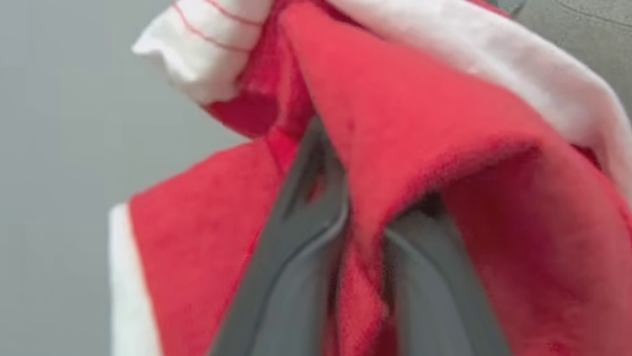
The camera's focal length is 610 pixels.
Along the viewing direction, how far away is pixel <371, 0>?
4.3 inches
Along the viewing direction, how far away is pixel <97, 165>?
20.4 inches
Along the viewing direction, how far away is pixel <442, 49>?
4.5 inches
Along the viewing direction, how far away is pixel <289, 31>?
4.3 inches
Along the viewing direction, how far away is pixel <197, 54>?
4.5 inches
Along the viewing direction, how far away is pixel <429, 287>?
2.8 inches
